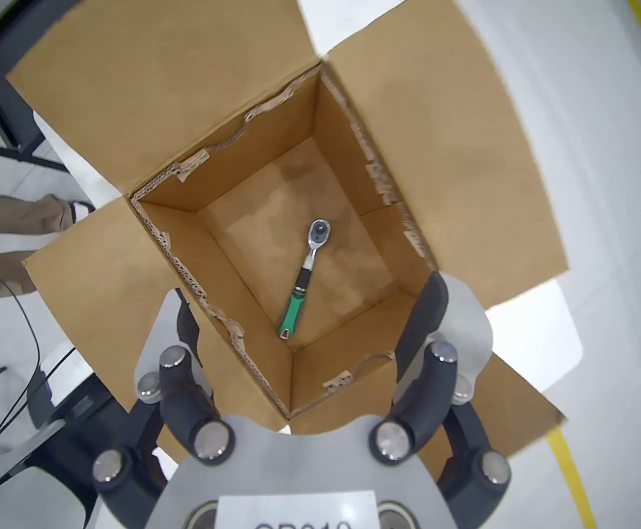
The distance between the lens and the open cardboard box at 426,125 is 227 millimetres.
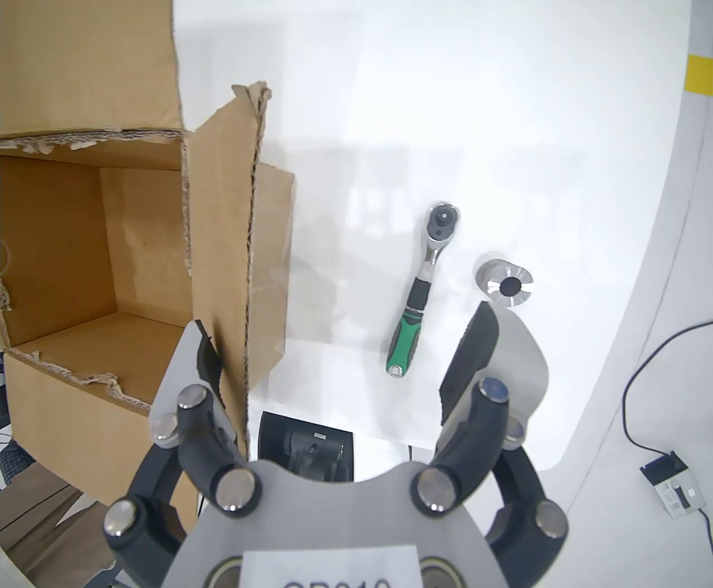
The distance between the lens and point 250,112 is 86 millimetres.
